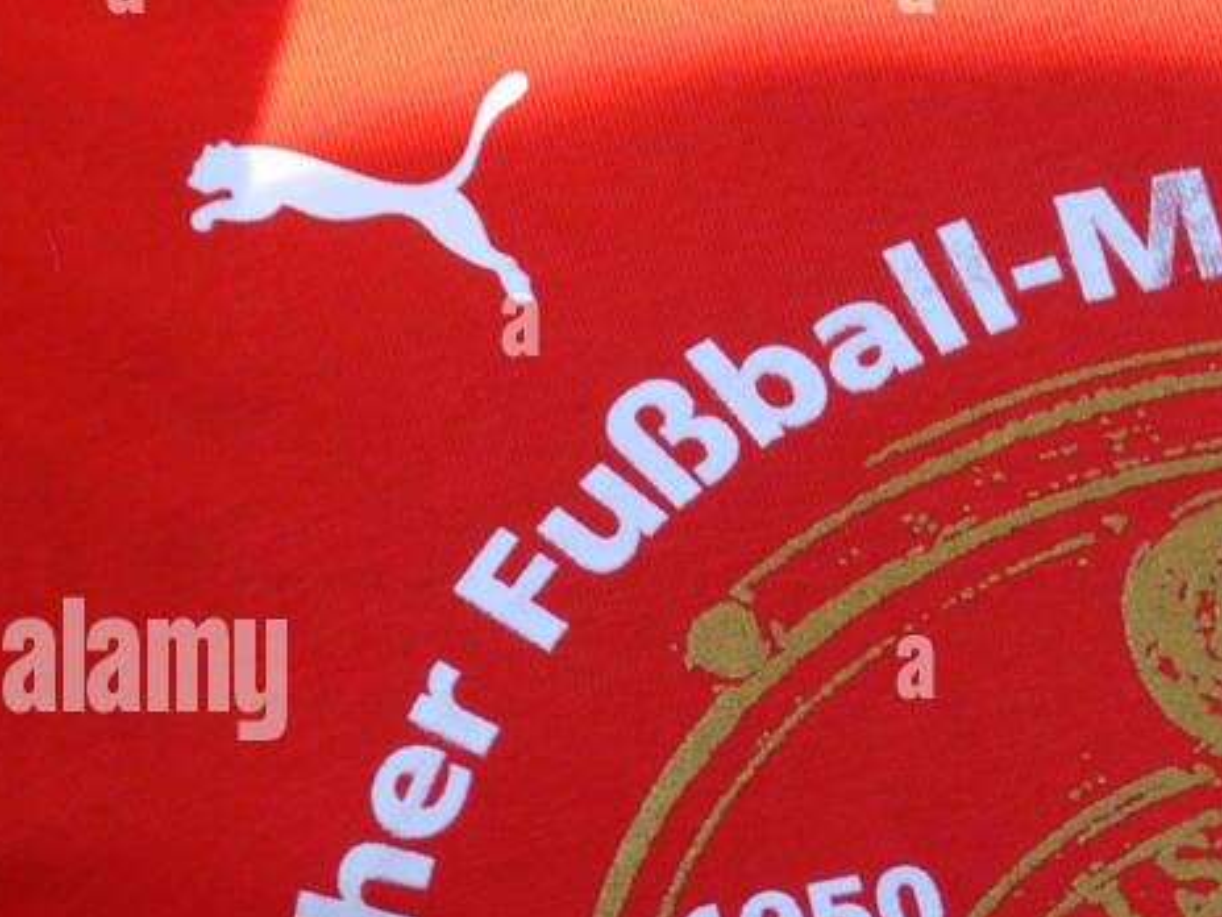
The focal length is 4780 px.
Operator: Between the spot at pixel [6, 280] and the white puma logo seen at [356, 191], how far is it? Give it in cm. Roughly is fine.
Robot: Approximately 6 cm
Operator: i need the depth for the white puma logo
Give it in cm. Roughly is fine.
Robot: Approximately 76 cm
Operator: Estimate the distance from the camera to the spot at pixel [6, 280]. Give it in cm. Roughly is fine.
Robot: Approximately 76 cm
